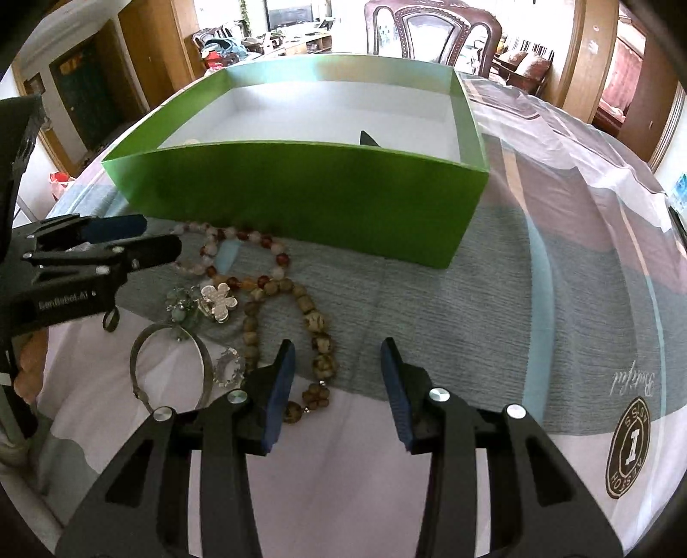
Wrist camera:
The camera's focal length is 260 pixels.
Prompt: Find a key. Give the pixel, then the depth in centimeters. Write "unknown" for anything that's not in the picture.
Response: unknown

Prompt: Let me know the depth of the surface at column 358, row 112. I need it in centimeters. Use a full sentence.
Response: The depth at the surface at column 358, row 112 is 25.4 cm.

Prompt: How far is the green box at column 300, row 193 from me, looking through this camera (centimeters)? Use a full sentence. Write "unknown" for anything that's not in the picture.
Response: The camera is separated from the green box at column 300, row 193 by 12.8 cm.

Prompt: Where in the image do you see the silver flower brooch, and how far from the camera (in centimeters)? Write "unknown" for anything that's not in the picture.
Response: column 217, row 300, 13.5 cm

Prompt: how far between the surface at column 146, row 135 and the surface at column 359, row 180
I need it in centimeters. Use a full sentence.
Response: From the surface at column 146, row 135 to the surface at column 359, row 180 it is 22.5 cm.

